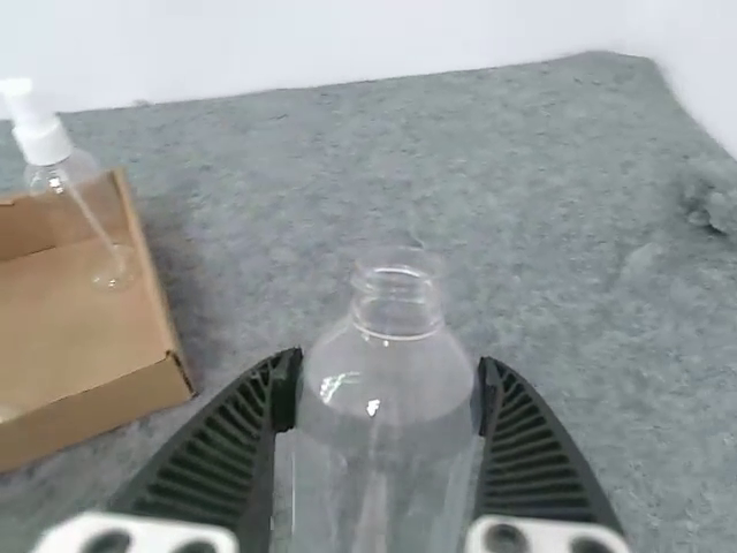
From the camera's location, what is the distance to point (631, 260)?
387 millimetres

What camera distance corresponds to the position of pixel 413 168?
43.9cm

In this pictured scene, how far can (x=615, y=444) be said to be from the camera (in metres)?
0.304

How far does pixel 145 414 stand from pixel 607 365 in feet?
0.927

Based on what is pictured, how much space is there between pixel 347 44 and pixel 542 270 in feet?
1.075

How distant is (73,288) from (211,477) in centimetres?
32.6

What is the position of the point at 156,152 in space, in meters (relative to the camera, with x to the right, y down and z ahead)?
(-0.189, -0.106, 0.443)

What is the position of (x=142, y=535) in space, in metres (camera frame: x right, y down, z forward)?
(-0.032, 0.035, 0.071)

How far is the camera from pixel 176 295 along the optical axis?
14.04 inches

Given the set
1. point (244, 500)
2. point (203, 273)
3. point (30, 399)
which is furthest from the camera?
point (203, 273)

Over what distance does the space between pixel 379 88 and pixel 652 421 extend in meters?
0.372

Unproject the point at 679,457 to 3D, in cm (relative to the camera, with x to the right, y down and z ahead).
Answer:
(17.3, 10.4, 30.0)

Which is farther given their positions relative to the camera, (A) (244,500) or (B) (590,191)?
(B) (590,191)

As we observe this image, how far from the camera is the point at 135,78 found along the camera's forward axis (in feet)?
1.642

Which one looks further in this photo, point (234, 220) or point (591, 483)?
point (234, 220)

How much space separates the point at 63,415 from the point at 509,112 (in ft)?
1.405

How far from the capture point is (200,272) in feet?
1.209

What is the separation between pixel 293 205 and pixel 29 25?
277mm

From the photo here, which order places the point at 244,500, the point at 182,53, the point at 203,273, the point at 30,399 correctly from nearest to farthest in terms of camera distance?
the point at 244,500 < the point at 30,399 < the point at 203,273 < the point at 182,53

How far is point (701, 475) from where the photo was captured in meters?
0.294

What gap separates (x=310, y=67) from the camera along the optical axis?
1.808ft

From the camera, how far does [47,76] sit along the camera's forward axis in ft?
1.542

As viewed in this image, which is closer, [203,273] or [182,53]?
[203,273]
